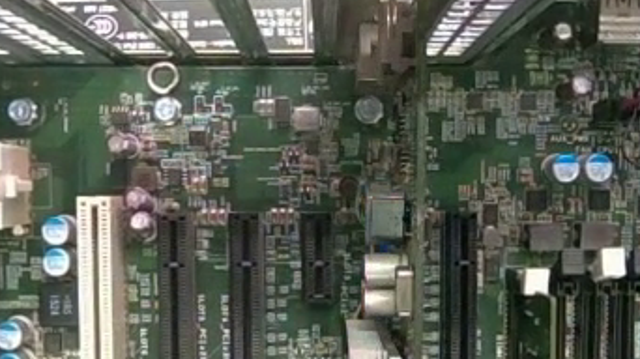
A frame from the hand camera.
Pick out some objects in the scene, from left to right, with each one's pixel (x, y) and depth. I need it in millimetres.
blue silver capacitor: [57, 262]; 208 mm
blue silver capacitor: [60, 230]; 208 mm
blue silver capacitor: [564, 169]; 213 mm
blue silver capacitor: [599, 169]; 213 mm

